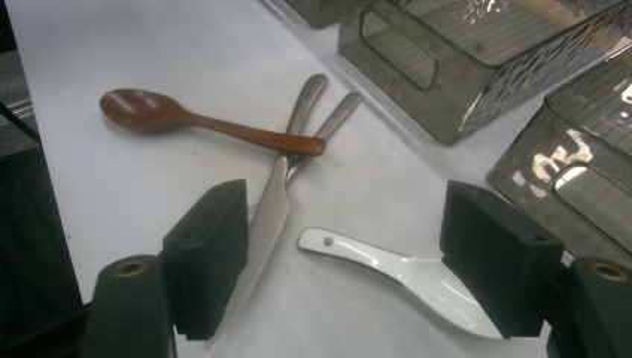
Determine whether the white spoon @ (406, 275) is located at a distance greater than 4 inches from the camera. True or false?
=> True
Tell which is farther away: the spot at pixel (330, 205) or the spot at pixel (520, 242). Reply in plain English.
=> Looks like the spot at pixel (330, 205).
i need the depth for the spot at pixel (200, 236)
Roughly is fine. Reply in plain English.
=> Roughly 3 inches from the viewpoint.
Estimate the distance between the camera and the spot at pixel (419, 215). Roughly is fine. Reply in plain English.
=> It's about 9 inches away.
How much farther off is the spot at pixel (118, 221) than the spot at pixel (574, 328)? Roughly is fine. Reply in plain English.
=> My estimate is 6 inches.
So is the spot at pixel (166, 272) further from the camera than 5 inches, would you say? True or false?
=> False
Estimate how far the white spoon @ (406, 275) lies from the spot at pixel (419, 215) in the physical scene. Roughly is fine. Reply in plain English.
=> Approximately 2 inches.
